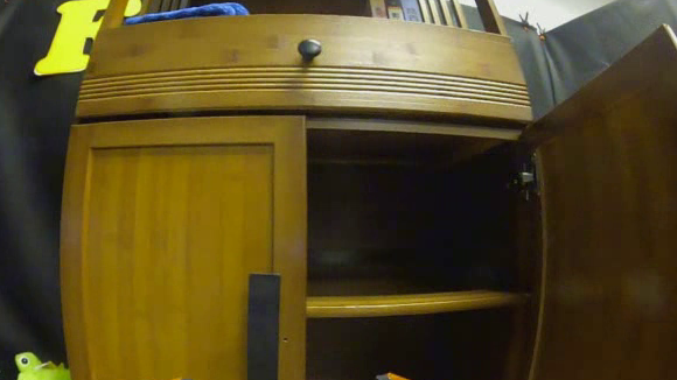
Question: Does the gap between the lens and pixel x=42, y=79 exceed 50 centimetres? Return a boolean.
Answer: true

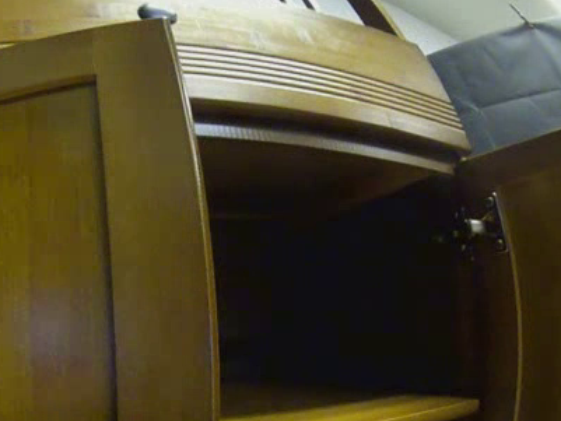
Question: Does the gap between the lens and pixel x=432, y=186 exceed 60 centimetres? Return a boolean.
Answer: false

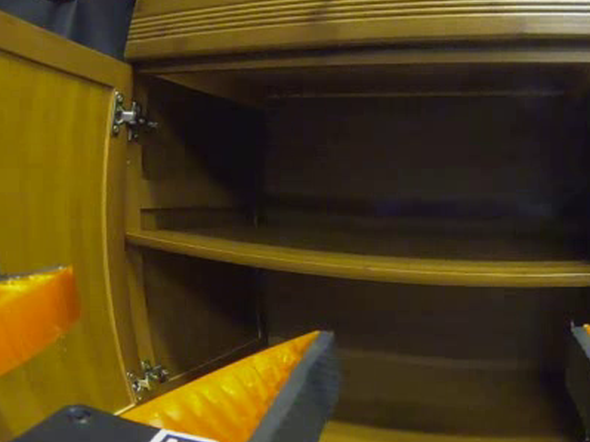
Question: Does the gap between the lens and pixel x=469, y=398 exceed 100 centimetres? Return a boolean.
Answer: false

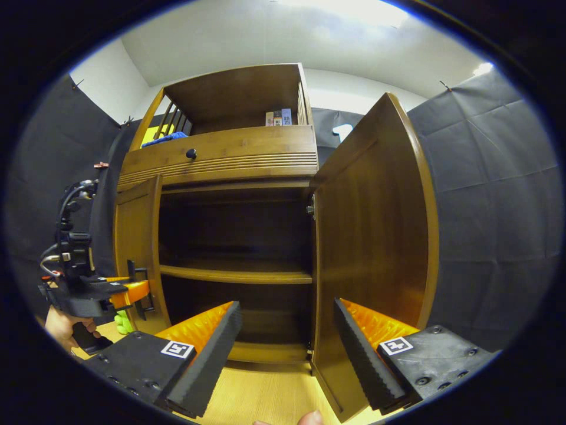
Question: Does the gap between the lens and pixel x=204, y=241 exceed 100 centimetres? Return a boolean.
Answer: false

